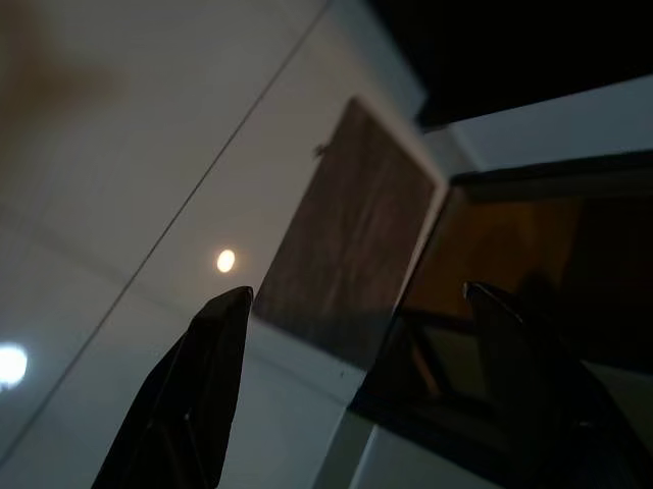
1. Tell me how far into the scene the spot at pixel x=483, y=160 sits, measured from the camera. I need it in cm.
122.1 centimetres
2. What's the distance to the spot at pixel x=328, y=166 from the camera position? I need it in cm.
92.0 centimetres
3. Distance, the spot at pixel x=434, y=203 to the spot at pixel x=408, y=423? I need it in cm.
59.2 centimetres
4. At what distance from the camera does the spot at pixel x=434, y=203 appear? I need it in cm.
116.5 centimetres
